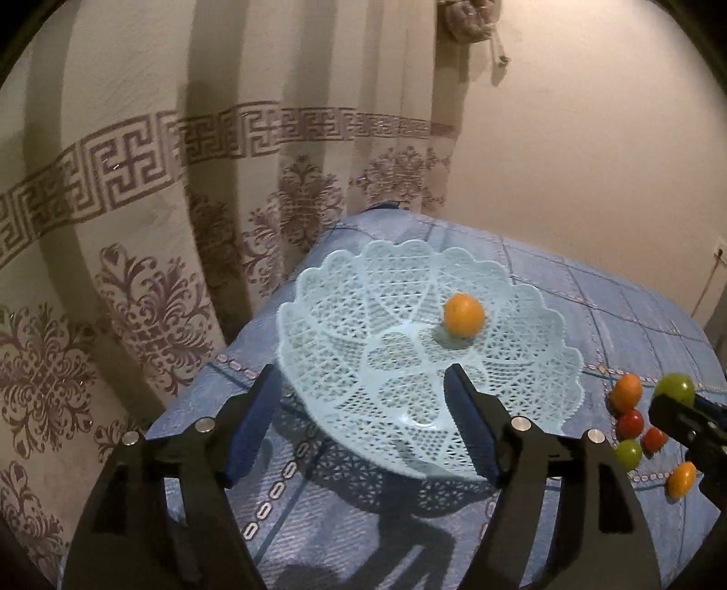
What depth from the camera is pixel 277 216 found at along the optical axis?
26.1 centimetres

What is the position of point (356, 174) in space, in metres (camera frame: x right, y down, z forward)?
(-0.009, -0.244, 0.520)

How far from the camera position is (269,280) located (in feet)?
0.918

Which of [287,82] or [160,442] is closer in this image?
[160,442]

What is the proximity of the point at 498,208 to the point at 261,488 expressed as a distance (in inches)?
45.05

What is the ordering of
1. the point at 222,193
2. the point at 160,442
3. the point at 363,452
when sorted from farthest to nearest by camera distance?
1. the point at 222,193
2. the point at 363,452
3. the point at 160,442

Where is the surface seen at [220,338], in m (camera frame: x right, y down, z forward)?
(-0.126, 0.037, 0.228)

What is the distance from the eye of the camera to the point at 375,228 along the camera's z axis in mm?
400

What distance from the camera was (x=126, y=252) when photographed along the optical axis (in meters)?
0.124

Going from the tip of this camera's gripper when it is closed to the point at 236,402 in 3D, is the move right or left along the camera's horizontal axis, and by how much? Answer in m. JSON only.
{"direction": "left", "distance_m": 0.041}

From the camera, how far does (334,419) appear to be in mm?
144

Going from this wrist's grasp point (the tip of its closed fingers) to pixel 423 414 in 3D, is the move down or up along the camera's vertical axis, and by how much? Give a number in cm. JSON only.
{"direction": "down", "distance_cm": 4.6}

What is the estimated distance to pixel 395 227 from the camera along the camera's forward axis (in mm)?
421

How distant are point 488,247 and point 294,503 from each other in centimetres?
41.4

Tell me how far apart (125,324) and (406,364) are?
0.703ft

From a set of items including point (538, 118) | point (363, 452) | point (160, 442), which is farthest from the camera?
point (538, 118)

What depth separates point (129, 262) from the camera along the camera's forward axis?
128mm

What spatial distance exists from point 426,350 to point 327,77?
1.146 feet

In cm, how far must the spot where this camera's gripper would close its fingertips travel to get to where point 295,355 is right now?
5.2

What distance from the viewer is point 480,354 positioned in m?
0.226

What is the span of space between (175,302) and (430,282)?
0.722 feet

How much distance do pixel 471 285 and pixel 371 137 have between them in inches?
15.39

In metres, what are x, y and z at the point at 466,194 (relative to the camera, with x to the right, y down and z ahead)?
(0.423, -0.413, 1.008)

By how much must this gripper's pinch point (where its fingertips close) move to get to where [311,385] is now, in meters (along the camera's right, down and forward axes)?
(-0.029, 0.018, 0.030)

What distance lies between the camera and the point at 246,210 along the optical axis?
227 millimetres

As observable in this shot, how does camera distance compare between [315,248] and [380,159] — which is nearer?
[315,248]
